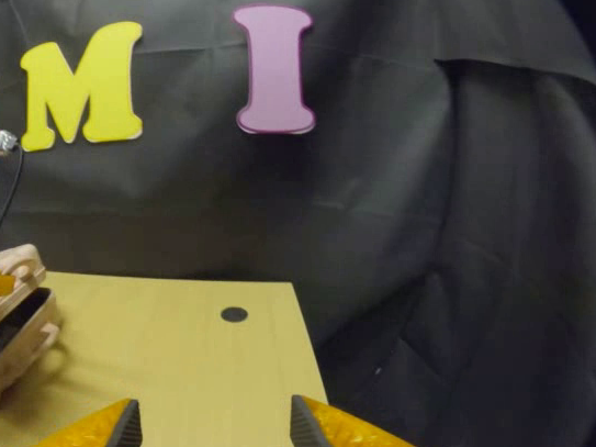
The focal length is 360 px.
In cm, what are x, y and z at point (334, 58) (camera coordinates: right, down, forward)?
(9.7, -40.0, 67.6)

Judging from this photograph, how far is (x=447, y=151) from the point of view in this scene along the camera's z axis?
78.1 cm

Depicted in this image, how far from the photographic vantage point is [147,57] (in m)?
0.627

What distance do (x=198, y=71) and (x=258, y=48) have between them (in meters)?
0.139

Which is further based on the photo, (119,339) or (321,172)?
(321,172)

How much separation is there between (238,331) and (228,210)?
0.294 meters

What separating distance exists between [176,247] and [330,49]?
24.14 inches

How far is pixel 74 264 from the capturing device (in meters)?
0.746

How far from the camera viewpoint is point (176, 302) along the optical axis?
2.247 feet

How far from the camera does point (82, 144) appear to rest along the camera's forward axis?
66.2 cm

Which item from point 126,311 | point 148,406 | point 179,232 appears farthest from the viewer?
point 179,232

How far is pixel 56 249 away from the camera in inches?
28.79

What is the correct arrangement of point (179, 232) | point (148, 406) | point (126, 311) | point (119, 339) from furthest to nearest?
point (179, 232)
point (126, 311)
point (119, 339)
point (148, 406)

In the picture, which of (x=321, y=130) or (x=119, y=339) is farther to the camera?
(x=321, y=130)

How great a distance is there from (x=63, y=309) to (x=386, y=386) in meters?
0.970

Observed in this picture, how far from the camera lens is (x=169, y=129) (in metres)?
0.670

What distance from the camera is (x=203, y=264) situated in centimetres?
77.6

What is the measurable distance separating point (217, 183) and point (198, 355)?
397 millimetres

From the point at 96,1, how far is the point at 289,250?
0.843 meters

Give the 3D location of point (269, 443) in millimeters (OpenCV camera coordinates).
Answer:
(-20, 321, 369)

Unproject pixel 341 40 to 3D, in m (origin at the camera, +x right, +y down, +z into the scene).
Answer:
(0.121, -0.454, 0.668)

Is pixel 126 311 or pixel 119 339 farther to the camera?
pixel 126 311

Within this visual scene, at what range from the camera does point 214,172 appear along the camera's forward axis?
2.329 ft
